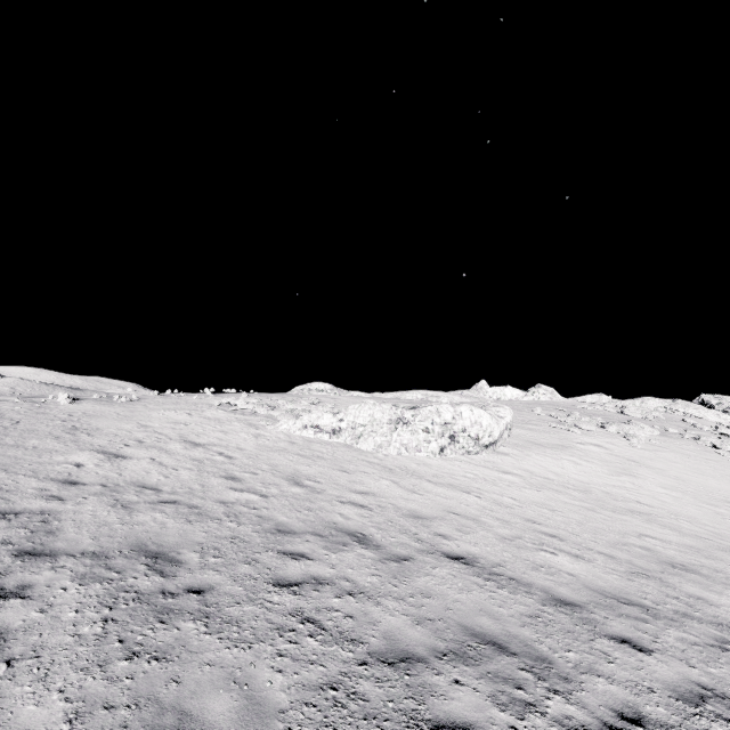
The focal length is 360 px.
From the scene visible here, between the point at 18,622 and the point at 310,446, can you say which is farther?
the point at 310,446

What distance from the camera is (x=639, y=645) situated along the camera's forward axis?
19.6 feet

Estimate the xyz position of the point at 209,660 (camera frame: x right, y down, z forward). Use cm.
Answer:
(-174, 332, 409)

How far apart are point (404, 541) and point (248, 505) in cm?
406

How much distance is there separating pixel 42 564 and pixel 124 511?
2.49 metres

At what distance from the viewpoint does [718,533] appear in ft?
44.3

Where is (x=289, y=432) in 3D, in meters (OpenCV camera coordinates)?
(-3.85, 3.44, 18.52)

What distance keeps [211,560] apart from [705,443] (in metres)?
34.0

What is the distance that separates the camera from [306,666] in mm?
4246

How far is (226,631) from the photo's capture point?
4.64 metres

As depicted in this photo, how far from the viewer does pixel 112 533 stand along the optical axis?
6.89 meters

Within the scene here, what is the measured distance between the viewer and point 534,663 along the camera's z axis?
5004mm

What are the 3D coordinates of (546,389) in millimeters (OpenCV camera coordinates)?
(21978, 2963, 44094)

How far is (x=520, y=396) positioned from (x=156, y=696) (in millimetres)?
42652

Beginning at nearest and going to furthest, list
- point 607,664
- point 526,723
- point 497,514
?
point 526,723 < point 607,664 < point 497,514

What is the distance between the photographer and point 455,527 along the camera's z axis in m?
10.1

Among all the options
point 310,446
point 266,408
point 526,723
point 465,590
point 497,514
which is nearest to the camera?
point 526,723

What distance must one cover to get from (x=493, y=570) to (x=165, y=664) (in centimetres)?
648

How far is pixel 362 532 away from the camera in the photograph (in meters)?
8.89

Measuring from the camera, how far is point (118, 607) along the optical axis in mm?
4758

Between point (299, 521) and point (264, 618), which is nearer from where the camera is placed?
point (264, 618)

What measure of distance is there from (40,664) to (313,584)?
11.4 feet

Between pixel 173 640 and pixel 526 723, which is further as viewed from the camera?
pixel 173 640
